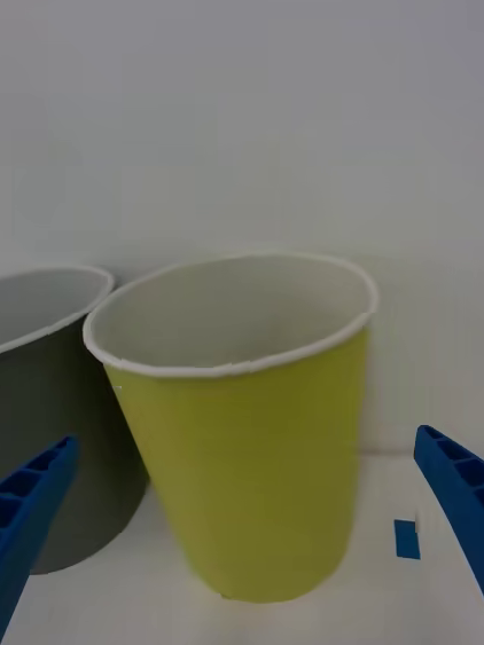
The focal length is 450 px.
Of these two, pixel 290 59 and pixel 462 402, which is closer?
pixel 290 59

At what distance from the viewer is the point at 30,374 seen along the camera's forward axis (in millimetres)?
316

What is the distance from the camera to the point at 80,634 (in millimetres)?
351

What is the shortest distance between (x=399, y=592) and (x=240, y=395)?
0.775 feet

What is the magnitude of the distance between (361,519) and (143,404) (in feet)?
0.857

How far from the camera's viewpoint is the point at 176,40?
352mm

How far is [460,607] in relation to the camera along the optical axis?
33.4 centimetres

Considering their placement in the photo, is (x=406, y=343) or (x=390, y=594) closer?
(x=390, y=594)

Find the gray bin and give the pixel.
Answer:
(31, 449)

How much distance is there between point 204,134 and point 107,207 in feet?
0.388

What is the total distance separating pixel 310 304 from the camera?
399 millimetres

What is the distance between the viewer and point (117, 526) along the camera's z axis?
0.430 m

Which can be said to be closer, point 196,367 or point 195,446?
point 195,446

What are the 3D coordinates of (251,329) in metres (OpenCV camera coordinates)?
(0.009, 0.006, 0.429)

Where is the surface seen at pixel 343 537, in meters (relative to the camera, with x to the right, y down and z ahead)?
(0.083, 0.175, 0.367)

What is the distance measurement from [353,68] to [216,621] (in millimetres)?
437

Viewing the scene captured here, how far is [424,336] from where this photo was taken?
0.424 m

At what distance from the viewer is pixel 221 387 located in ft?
0.791

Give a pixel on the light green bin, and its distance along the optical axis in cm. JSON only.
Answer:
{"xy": [251, 462], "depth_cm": 27.6}
